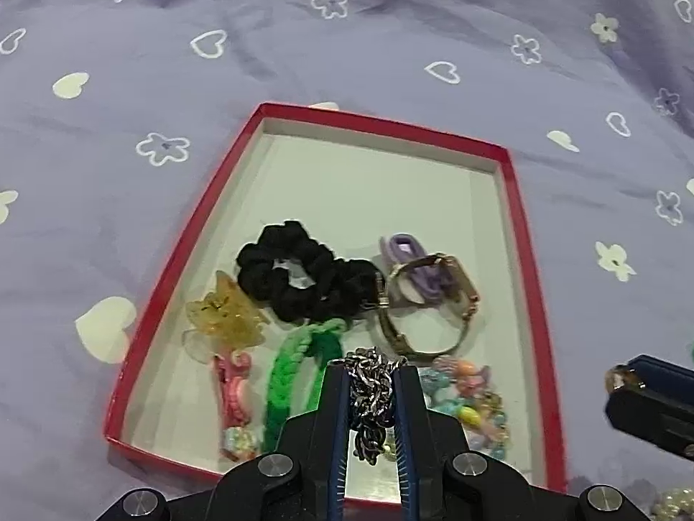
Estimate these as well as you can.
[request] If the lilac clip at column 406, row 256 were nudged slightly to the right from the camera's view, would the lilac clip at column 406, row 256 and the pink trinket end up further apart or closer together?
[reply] further apart
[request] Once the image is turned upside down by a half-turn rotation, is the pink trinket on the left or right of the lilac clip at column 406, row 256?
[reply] right
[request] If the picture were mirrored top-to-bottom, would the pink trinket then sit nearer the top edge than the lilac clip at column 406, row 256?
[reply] yes
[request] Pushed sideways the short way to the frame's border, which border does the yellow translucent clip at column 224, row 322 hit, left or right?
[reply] left
